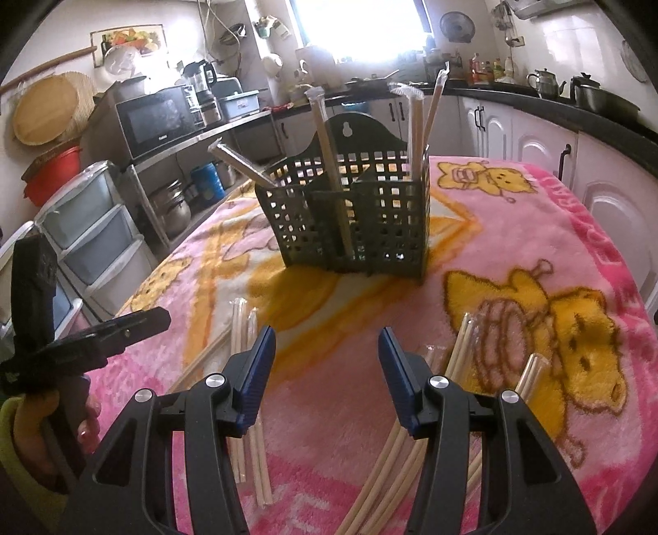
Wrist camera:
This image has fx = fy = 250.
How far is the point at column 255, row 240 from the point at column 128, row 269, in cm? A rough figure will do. 68
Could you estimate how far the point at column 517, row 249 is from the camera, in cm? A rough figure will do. 24
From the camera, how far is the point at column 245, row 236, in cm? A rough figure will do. 42
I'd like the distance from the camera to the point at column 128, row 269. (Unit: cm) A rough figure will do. 71
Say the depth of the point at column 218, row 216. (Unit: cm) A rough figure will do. 54
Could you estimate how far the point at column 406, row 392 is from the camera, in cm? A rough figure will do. 8
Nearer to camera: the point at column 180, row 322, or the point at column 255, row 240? point at column 180, row 322
